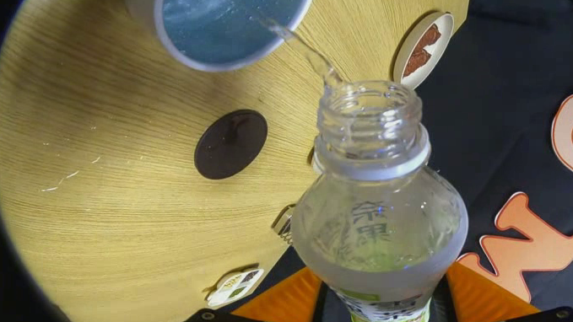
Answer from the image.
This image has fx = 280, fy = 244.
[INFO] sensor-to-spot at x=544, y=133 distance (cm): 45.5
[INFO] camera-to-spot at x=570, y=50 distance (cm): 41.8
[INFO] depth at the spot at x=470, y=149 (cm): 54.6
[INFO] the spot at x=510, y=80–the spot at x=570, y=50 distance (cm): 28.2
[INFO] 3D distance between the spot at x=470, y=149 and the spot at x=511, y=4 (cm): 60.1
